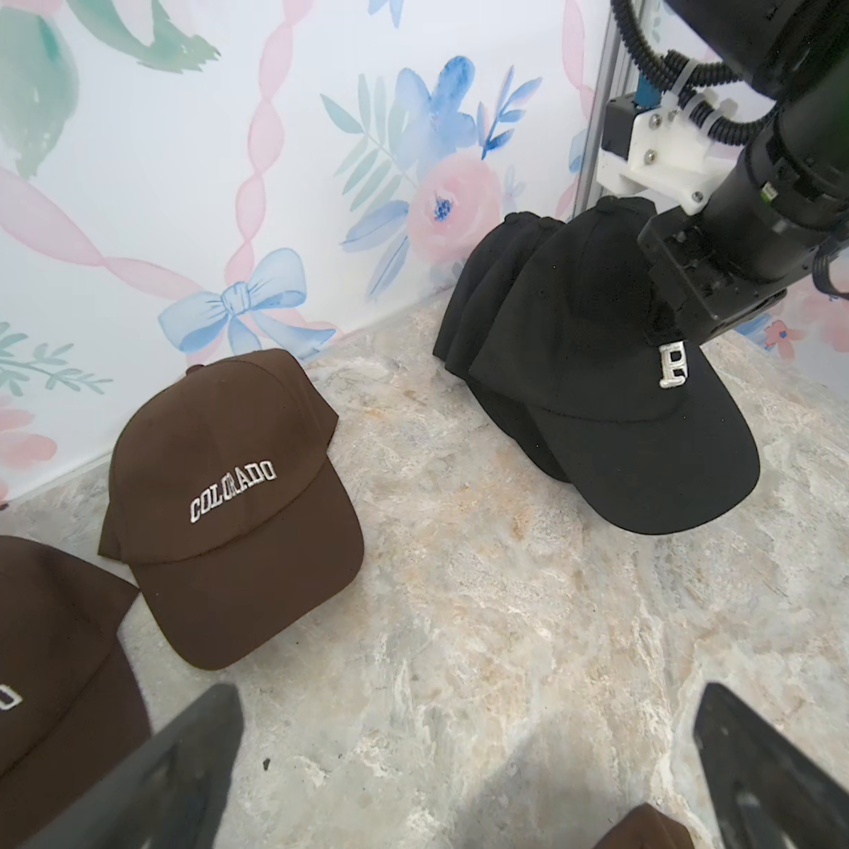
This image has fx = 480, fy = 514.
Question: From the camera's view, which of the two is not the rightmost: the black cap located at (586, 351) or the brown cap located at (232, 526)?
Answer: the brown cap

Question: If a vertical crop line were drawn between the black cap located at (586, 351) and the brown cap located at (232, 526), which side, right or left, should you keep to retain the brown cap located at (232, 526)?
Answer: left

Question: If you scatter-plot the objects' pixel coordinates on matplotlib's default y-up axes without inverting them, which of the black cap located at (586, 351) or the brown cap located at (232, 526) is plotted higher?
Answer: the brown cap

